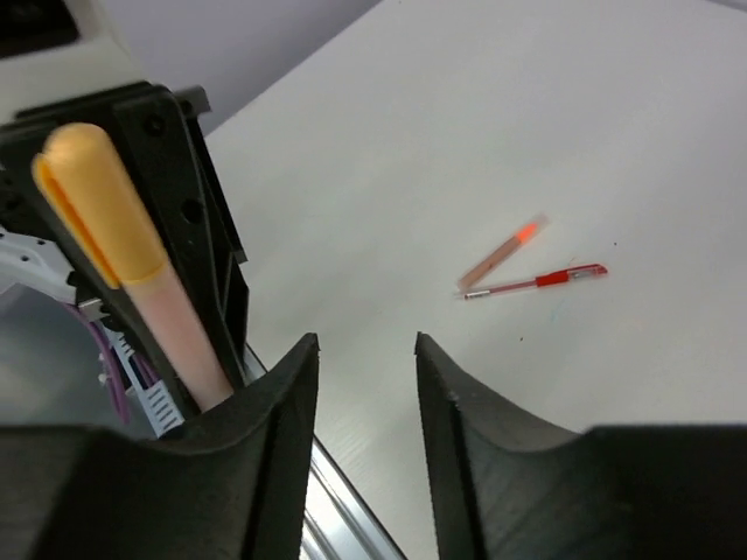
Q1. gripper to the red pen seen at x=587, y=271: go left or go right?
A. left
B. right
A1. B

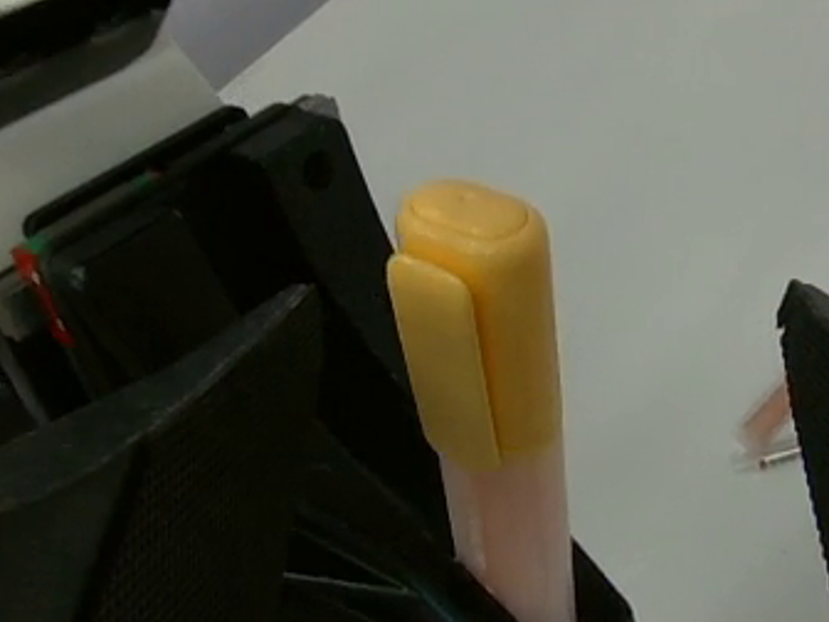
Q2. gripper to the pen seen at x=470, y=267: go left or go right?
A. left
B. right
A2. A

